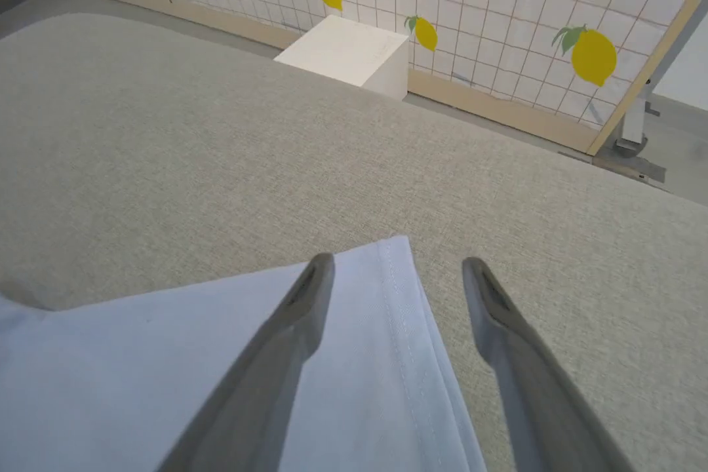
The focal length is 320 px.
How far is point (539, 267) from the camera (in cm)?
19.2
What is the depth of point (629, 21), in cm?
51.2
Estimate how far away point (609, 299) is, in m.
0.18
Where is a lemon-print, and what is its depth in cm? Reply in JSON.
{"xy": [595, 54], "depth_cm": 57.3}
